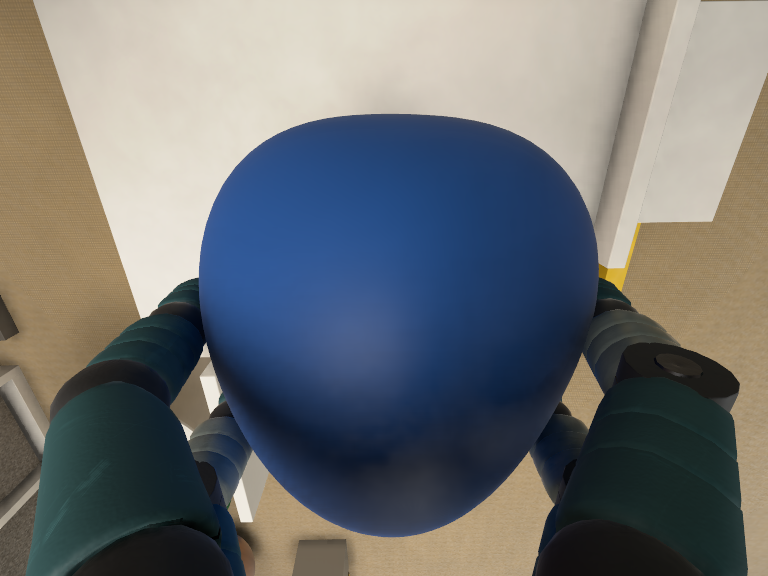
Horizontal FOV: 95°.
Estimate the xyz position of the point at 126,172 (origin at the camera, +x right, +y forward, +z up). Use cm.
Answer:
(-34.7, 47.4, 15.6)

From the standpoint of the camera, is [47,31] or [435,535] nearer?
[47,31]

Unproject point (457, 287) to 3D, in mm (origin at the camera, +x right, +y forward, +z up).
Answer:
(13, 62, 0)

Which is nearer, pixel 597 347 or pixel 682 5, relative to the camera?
pixel 597 347

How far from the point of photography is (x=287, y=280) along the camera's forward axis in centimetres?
6.7

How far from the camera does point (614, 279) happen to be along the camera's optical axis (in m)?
1.059

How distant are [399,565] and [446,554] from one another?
24.1 cm

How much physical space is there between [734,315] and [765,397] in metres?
0.437

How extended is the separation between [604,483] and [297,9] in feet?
1.682

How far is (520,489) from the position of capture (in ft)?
4.967

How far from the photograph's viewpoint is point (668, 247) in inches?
42.19

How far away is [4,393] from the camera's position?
4.022 ft

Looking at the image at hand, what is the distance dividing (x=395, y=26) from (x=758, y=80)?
2.192 feet

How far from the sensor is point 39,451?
1.341 m

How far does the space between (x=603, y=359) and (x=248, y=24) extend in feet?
1.657

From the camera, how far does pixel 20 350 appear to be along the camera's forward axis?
3.941 ft

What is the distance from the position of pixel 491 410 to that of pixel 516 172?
2.01 inches

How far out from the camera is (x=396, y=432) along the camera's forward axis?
6.2 cm

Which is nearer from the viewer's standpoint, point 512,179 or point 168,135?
point 512,179

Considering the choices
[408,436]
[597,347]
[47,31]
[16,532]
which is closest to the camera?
[408,436]

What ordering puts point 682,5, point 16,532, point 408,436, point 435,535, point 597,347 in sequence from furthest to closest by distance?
point 435,535
point 16,532
point 682,5
point 597,347
point 408,436

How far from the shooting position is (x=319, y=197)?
0.233 ft

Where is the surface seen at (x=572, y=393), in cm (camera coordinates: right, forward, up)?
(69.6, 130.1, -39.0)
